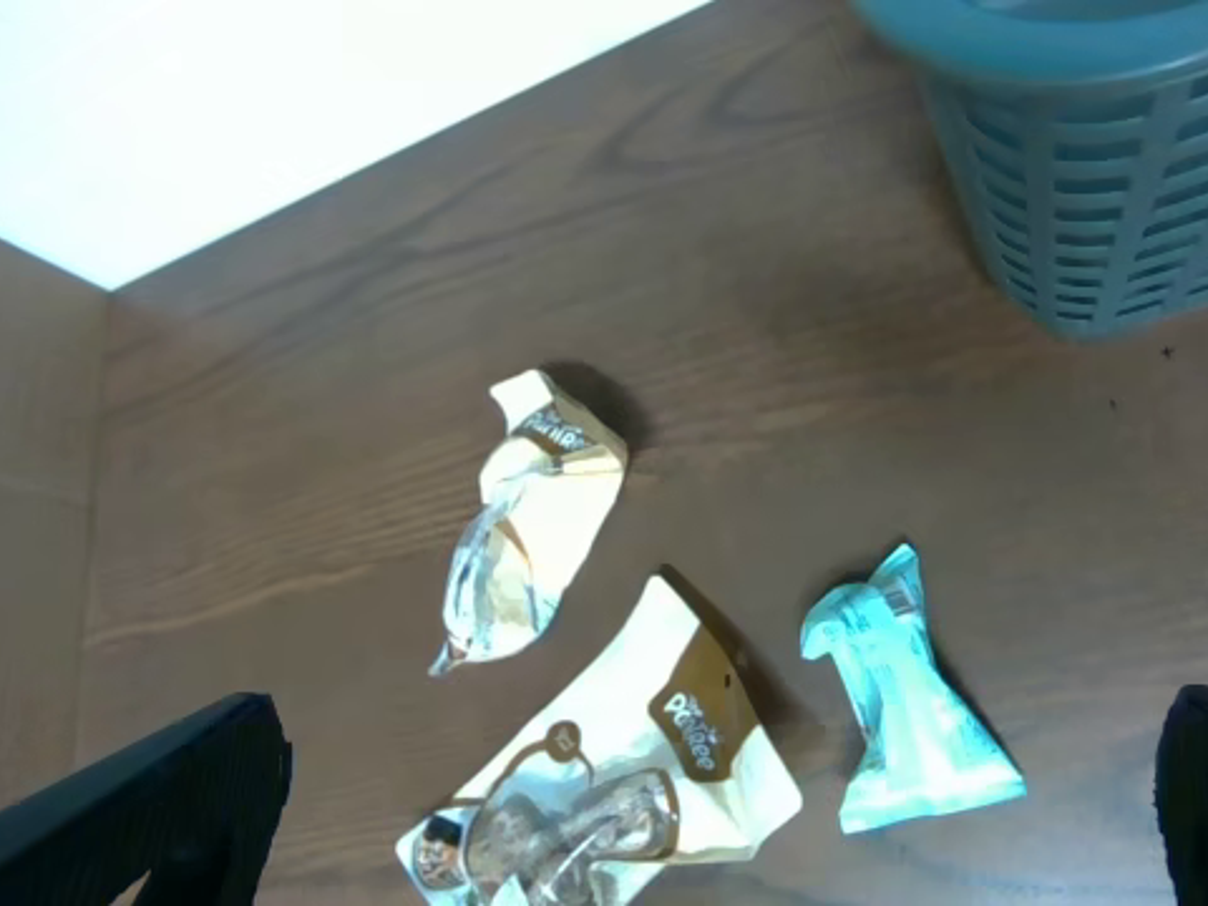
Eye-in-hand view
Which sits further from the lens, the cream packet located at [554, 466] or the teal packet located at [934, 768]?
cream packet
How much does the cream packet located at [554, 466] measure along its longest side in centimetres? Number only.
16.2
